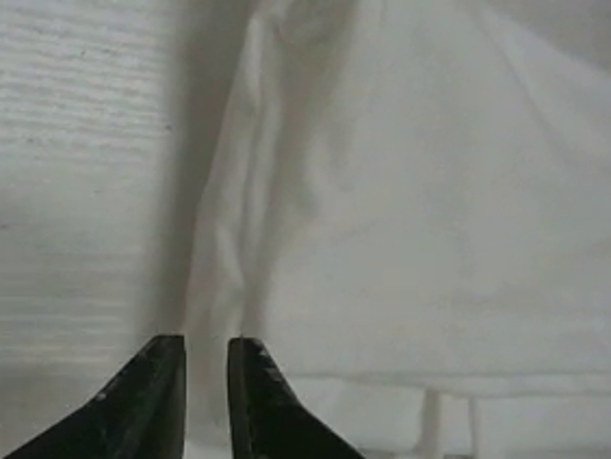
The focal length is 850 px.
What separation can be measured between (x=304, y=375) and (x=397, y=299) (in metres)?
0.030

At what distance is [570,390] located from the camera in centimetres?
24.3

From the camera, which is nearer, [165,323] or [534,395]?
[165,323]

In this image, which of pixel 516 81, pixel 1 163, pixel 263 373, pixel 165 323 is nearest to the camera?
pixel 263 373

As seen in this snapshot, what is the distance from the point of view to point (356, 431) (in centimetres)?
19.9

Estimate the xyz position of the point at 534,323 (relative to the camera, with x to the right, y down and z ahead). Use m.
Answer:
(0.059, 0.025, 0.226)

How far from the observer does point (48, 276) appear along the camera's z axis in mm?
166

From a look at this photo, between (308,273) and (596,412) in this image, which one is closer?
(308,273)

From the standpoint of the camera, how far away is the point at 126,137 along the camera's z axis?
0.177 meters

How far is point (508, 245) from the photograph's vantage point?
0.217 meters

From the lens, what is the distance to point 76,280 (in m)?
0.170

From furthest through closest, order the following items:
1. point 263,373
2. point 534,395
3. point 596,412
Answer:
point 596,412, point 534,395, point 263,373

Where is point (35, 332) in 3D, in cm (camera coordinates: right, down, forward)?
(-5.4, 2.1, 16.4)

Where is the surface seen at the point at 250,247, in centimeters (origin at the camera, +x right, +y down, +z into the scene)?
(-1.1, 0.4, 17.0)

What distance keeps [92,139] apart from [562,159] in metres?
0.126

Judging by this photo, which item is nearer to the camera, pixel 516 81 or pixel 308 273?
pixel 308 273

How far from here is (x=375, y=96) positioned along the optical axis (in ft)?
0.581

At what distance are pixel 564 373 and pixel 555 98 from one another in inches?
2.93

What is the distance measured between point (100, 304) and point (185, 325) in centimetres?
1.9

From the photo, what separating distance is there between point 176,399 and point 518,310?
4.56 inches

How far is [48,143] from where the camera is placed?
0.546 feet

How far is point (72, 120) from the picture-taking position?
0.170 m

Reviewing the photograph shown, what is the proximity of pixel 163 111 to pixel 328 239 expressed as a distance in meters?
0.045
